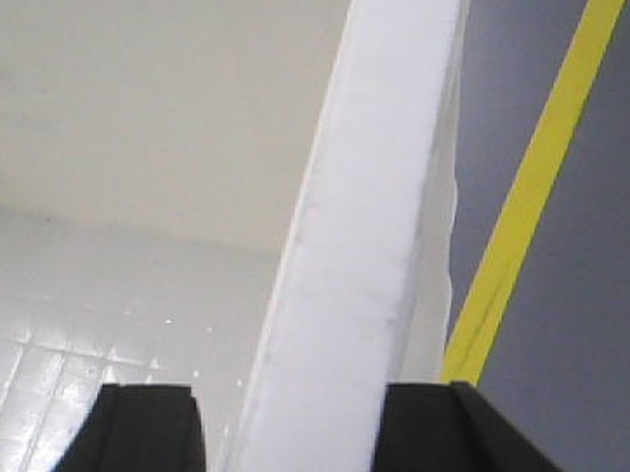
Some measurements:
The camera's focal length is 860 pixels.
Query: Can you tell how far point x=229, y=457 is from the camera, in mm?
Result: 101mm.
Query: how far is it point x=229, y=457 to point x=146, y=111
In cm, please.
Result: About 18.9cm.
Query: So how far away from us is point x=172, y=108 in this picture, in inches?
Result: Roughly 10.5in.
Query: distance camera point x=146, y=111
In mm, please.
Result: Approximately 273mm.
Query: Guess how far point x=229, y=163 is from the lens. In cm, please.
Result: About 29.5cm from the camera.
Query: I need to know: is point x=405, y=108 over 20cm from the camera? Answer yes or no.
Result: No.
